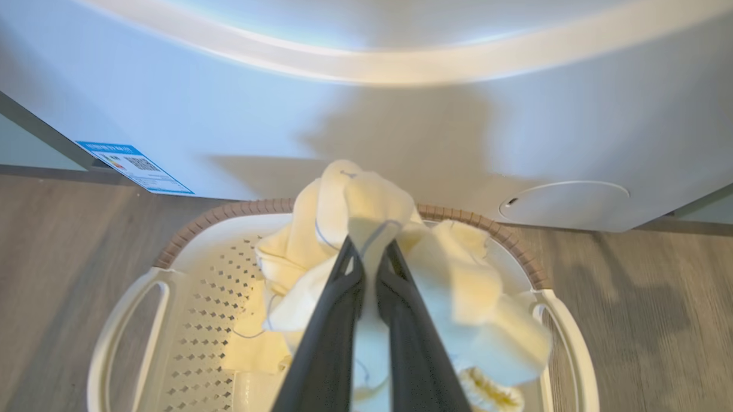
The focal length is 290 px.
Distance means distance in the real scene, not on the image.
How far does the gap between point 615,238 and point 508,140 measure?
30.2 cm

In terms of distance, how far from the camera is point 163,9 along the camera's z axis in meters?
0.156

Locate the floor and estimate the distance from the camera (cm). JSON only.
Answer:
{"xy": [647, 322], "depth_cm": 33.8}

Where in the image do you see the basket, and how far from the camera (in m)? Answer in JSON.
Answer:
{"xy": [199, 322], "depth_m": 0.273}

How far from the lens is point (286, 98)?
0.196 meters

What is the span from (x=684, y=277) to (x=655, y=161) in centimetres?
28.6

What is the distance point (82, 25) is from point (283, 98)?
118 mm

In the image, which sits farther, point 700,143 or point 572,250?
point 572,250

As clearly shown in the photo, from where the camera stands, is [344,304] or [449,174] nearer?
[344,304]

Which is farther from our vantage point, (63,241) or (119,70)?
(63,241)

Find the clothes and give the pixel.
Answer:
(462, 268)

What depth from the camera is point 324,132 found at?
8.83 inches

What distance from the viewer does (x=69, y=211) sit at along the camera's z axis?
434 millimetres

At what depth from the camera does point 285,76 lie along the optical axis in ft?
0.588

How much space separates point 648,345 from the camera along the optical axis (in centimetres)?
32.8

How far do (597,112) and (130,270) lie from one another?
52.4cm

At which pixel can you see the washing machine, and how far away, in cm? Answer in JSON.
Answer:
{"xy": [229, 136], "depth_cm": 24.7}

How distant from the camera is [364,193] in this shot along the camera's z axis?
0.326 ft

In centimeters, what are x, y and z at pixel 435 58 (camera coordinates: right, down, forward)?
(4.0, -8.4, 16.4)

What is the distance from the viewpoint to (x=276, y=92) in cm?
19.2

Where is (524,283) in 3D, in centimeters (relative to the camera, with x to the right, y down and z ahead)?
(11.5, 5.7, 21.2)
